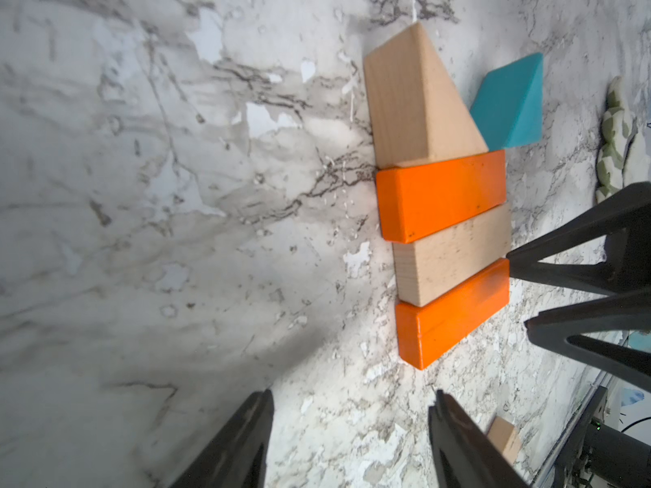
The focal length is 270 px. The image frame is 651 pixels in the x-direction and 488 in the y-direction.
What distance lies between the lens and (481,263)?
0.144 meters

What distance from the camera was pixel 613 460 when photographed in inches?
12.14

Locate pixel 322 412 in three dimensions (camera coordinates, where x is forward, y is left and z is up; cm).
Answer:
(11.5, 0.1, -6.7)

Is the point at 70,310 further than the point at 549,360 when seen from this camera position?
No

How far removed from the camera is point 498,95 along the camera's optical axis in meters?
0.137

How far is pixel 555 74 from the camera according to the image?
20.7 centimetres

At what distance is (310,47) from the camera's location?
9.7 centimetres

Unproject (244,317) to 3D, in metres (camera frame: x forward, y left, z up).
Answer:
(0.094, 0.027, -0.023)

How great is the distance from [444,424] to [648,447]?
0.483 m

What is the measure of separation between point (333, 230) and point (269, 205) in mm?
27

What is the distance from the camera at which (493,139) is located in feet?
0.430

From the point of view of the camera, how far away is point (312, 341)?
109 mm

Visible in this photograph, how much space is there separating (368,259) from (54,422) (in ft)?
0.341

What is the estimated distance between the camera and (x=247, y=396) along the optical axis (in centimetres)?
9.7

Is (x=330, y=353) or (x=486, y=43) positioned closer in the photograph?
(x=330, y=353)

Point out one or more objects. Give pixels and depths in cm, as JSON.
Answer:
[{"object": "table", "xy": [164, 190], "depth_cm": 7.9}, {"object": "carrot", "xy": [451, 194], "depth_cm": 12.0}, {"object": "end orange bar", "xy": [453, 312], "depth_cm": 13.3}]

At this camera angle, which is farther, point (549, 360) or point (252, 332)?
point (549, 360)

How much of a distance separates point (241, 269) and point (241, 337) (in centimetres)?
2.1
